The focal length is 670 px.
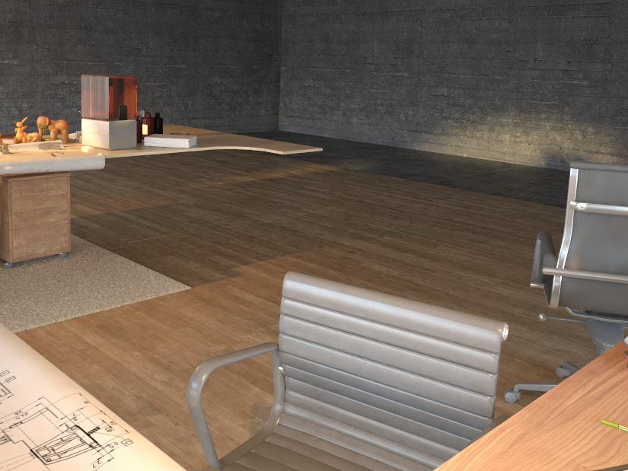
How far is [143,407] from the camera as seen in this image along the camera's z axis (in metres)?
2.62

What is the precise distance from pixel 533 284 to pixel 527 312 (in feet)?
3.74

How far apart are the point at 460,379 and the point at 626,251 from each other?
1.35m

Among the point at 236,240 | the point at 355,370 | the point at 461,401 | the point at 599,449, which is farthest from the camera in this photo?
the point at 236,240

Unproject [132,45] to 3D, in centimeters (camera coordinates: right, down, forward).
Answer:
(-301, -315, 1078)

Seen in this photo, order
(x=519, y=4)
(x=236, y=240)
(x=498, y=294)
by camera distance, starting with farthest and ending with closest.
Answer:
1. (x=519, y=4)
2. (x=236, y=240)
3. (x=498, y=294)

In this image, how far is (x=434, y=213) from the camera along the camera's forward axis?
243 inches

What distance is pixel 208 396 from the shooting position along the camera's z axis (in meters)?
2.72

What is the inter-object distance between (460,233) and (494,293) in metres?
1.44

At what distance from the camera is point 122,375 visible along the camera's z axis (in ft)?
9.36

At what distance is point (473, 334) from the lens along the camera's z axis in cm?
129

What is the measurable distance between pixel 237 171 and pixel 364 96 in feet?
15.4

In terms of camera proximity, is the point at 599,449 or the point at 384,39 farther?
the point at 384,39

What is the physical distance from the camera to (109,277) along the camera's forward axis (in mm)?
4018

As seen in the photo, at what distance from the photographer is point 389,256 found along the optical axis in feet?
15.6

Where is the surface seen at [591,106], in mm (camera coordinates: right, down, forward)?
(3790, -1763, 9222)

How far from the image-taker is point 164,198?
6.26 metres

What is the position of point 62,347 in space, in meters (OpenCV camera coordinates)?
(-1.14, 0.51, 3.08)

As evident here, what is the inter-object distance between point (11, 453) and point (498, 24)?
10084 mm

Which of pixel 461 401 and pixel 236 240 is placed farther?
pixel 236 240

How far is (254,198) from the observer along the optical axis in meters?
6.44

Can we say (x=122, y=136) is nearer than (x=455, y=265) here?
Yes

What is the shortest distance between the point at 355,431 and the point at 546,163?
29.7ft
